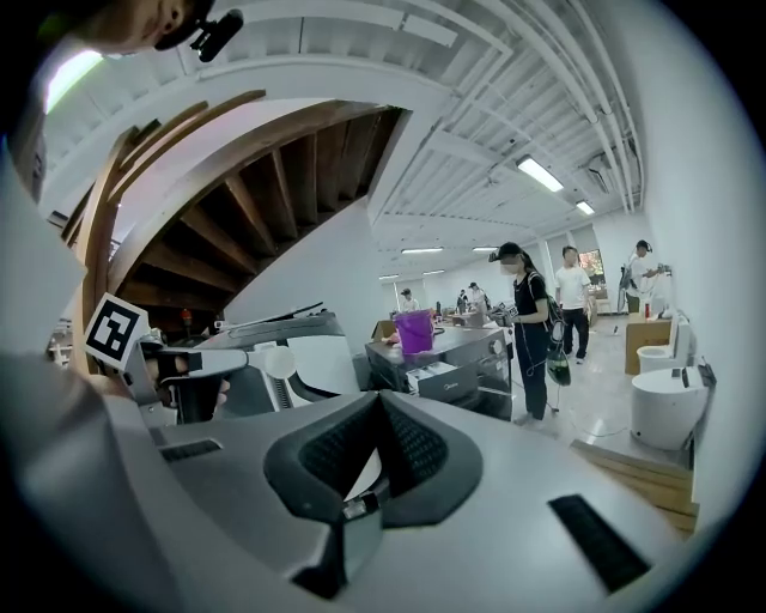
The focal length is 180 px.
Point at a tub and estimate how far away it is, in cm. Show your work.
Pixel: (417, 329)
Edge pixels: (398, 335), (434, 329)
Span in pixels = √((434 - 398)² + (335 - 329)²) = 36 px
Actual span ≈ 15.0 cm
Distance from the camera = focal length × actual span / span in pixels = 180 × 15.0 / 36 = 75.0 cm
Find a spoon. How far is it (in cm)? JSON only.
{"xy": [278, 359], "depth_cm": 23.0}
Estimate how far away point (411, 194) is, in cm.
241.6
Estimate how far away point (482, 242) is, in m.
4.648
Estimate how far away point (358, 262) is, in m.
2.078
